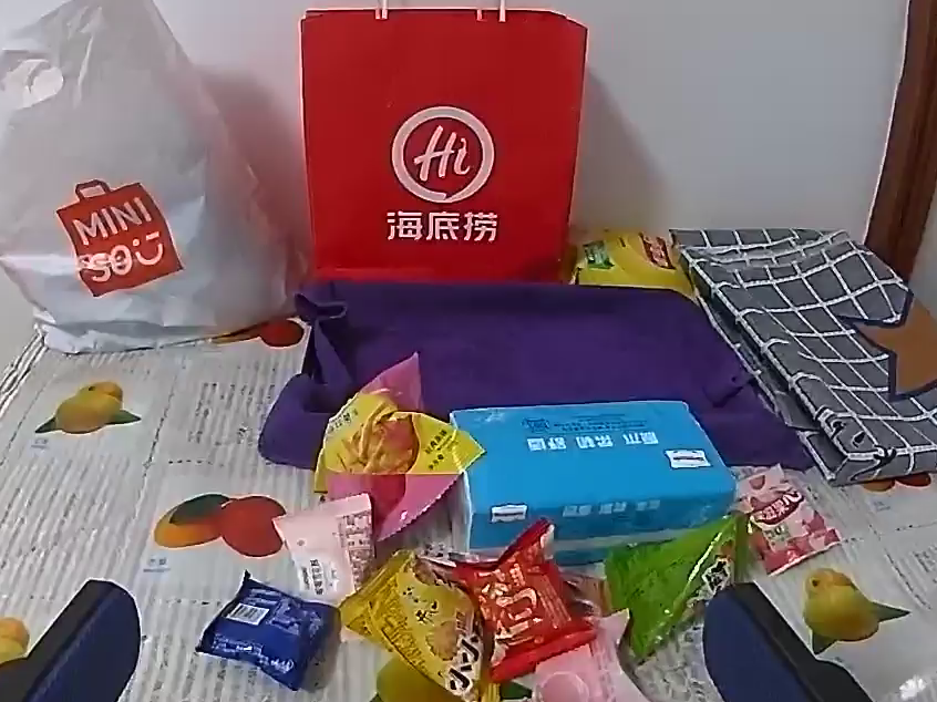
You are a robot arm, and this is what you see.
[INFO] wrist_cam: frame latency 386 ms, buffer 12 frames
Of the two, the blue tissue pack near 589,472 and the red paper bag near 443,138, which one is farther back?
The red paper bag

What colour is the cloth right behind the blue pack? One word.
Purple

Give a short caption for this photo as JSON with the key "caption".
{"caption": "Colourful snack packets and shopping bags on a fruit-print tablecloth"}

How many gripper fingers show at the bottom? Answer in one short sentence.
There are two gripper fingers showing.

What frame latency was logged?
386 ms

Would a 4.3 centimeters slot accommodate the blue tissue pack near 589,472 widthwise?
No

